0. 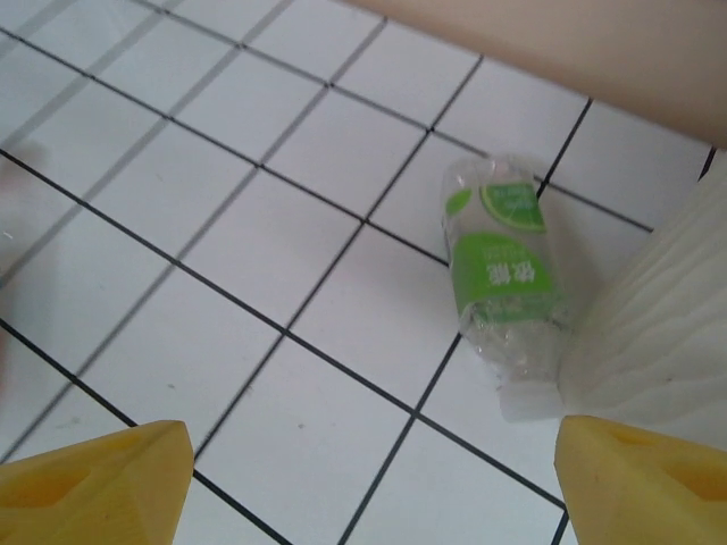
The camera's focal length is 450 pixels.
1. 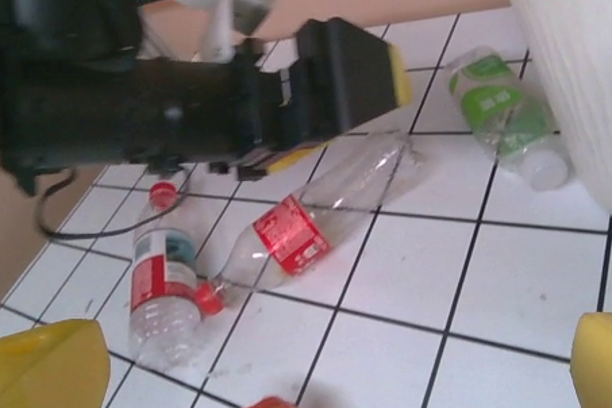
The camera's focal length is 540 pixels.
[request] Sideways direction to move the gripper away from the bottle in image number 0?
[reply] Left.
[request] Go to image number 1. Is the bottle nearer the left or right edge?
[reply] Right.
